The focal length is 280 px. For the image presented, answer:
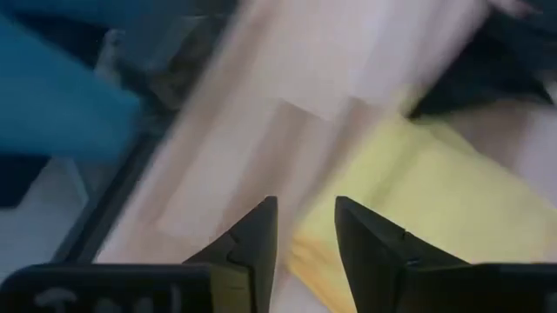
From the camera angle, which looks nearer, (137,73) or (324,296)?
(137,73)

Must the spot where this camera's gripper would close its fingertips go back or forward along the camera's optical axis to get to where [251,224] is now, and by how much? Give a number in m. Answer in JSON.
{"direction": "back", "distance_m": 0.031}

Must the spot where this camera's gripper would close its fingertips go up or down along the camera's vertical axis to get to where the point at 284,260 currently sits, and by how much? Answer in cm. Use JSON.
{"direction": "down", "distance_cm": 4.4}

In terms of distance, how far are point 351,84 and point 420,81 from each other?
2.17 inches

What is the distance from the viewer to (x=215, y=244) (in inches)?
2.63

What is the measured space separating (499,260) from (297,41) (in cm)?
20.7

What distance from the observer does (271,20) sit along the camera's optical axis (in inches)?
8.34

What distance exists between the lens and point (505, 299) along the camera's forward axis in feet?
0.117

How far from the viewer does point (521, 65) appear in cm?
16.5

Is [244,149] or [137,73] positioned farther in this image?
[244,149]

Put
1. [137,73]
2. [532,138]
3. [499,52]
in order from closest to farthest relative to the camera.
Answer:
[137,73], [499,52], [532,138]

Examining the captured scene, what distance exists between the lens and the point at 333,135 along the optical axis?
194 mm

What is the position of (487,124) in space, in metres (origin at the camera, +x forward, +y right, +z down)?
(0.209, 0.158, -0.025)

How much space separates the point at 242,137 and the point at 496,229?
0.606ft

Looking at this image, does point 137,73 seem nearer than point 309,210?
Yes

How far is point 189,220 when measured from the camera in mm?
173

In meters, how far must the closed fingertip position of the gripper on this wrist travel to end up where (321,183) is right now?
0.079

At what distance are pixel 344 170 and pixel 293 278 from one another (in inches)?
2.98

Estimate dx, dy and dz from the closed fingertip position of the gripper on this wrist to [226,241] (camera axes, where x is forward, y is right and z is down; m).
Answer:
(-0.041, -0.023, 0.002)

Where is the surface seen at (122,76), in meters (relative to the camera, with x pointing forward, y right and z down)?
(0.147, -0.081, -0.042)

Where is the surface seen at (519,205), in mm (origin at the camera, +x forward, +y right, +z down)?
(198, 171, 34)

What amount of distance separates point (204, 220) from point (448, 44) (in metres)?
0.226

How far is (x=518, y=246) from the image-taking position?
191 millimetres

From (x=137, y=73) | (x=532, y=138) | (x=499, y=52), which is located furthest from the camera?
(x=532, y=138)

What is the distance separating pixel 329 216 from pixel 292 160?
4.3 centimetres

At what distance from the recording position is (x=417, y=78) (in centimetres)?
21.3

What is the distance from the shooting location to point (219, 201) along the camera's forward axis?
6.98 inches
